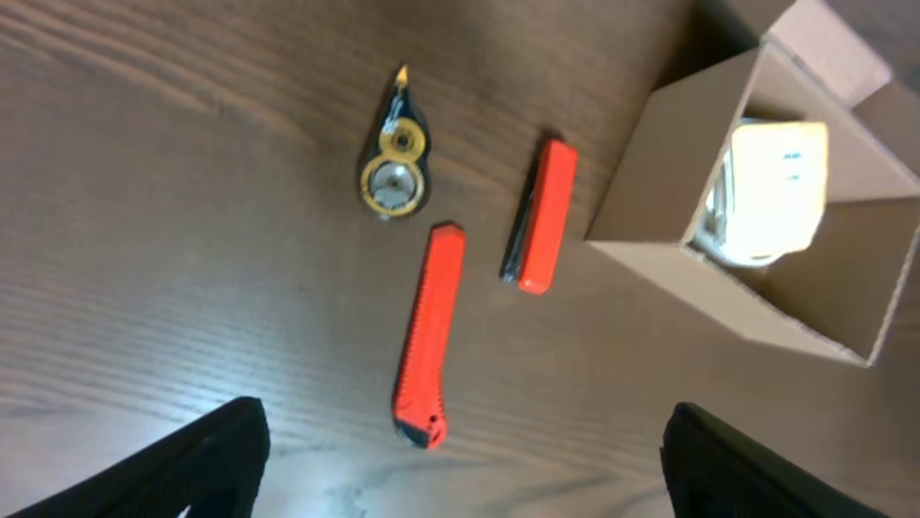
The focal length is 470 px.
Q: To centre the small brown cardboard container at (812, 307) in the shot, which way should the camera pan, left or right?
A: right
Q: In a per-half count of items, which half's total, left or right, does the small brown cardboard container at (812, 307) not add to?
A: left
